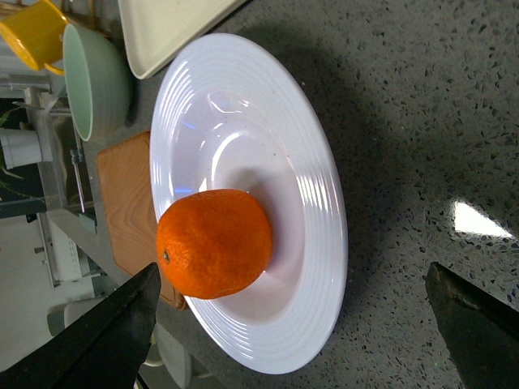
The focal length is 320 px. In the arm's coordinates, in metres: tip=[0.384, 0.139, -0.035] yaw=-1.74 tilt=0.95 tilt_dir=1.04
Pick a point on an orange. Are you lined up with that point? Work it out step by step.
Orange: at (213, 232)
Spot straight below the gripper: (415, 225)
Gap right in the picture: about -0.087 m
Gap up in the picture: about -0.018 m
Picture right, in the arm's axes = (cos(yaw), sin(yaw)) = (cos(-1.74), sin(-1.74)) = (-0.168, -0.986)
Picture up, in the arm's axes = (-sin(yaw), cos(yaw)) = (0.986, -0.168)
Move = gap right * picture right + gap up * picture up = -0.087 * (-0.168, -0.986) + (-0.018) * (0.986, -0.168) = (-0.003, 0.089) m
Target = tip + move = (0.384, 0.139) + (-0.003, 0.089) = (0.381, 0.228) m
Distance to move = sqrt((-0.003)^2 + 0.089^2) = 0.089 m
Lined up (within 0.02 m)? 0.089 >= 0.02, so no
